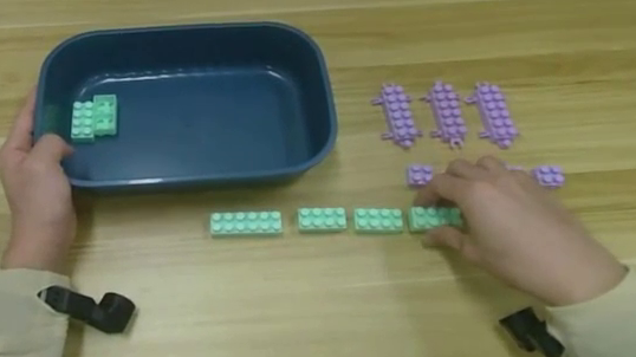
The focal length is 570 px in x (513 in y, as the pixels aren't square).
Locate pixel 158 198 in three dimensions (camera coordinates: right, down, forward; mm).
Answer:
(-140, 20, 493)

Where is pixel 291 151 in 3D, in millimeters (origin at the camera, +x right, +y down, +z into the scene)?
(-24, -27, 520)

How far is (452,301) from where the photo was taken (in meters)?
0.49

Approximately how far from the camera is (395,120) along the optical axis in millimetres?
535

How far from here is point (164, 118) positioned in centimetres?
51.0

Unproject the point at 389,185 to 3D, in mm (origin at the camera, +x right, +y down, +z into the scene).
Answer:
(61, 5, 522)

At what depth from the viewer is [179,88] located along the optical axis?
0.52 meters

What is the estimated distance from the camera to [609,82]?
0.60 metres

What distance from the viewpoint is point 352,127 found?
547 mm

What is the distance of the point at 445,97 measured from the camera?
1.809 ft

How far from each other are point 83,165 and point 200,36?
0.17 meters

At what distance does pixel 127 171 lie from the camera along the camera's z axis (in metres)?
0.49

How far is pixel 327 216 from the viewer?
489 millimetres
